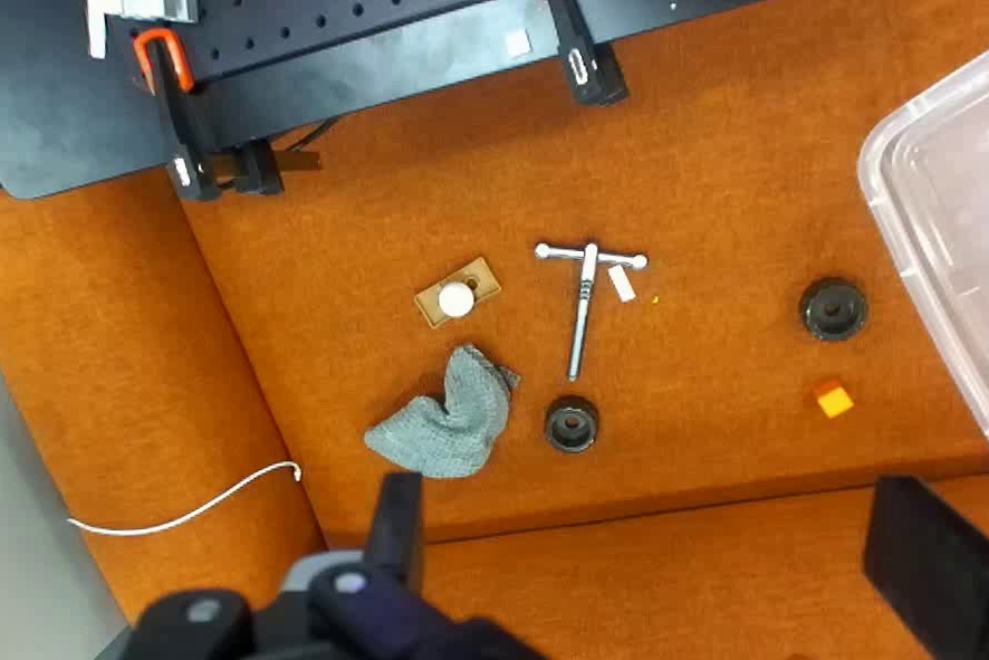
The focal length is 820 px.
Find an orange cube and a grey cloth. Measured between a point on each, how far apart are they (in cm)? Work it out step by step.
Orange cube: at (834, 399), depth ≈ 83.6 cm
Grey cloth: at (450, 418), depth ≈ 89.1 cm
Offset in the image plane ≈ 39.6 cm
Depth offset = 89.1 - 83.6 = 5.5 cm
Total distance = √(offset in the image plane² + depth offset²) = √(39.6² + 5.5²) = 40.0 cm
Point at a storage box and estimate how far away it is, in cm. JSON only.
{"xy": [947, 334], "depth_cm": 69.6}
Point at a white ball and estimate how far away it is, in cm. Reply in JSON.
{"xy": [457, 298], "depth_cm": 85.1}
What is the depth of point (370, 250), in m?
0.876
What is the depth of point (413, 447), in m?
0.906
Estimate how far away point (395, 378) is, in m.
0.925
